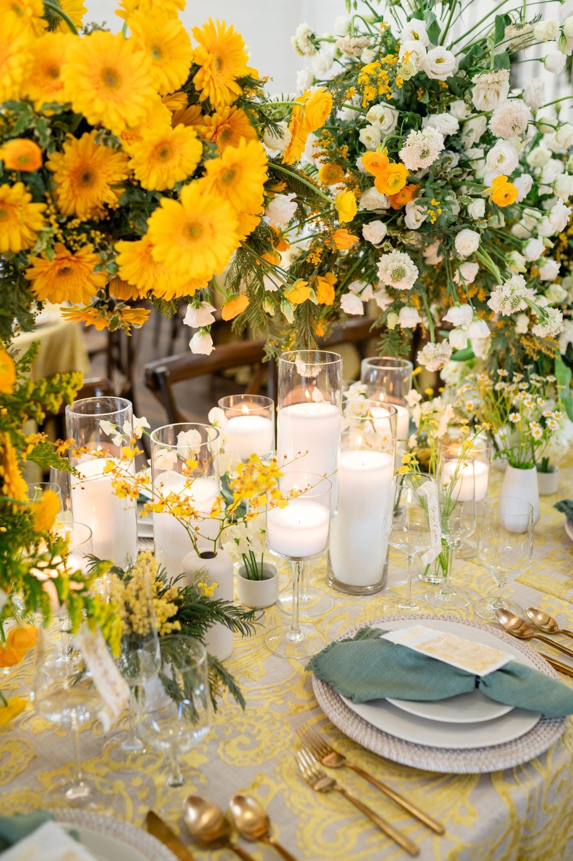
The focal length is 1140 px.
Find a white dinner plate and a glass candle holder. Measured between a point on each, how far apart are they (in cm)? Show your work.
White dinner plate: pixel (462, 702), depth ≈ 144.7 cm
Glass candle holder: pixel (95, 481), depth ≈ 164.2 cm
Difference across the image ≈ 56.6 cm
Depth difference = 164.2 - 144.7 = 19.5 cm
Distance = sqrt(difference across the image^2 + depth difference^2) = sqrt(56.6^2 + 19.5^2) = 59.9 cm
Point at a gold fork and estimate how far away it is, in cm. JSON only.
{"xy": [343, 763], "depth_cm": 137.7}
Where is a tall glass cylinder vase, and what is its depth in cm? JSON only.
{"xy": [362, 500], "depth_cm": 172.6}
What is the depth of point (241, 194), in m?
1.329
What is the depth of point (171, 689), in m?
1.315
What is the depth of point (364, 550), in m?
1.743
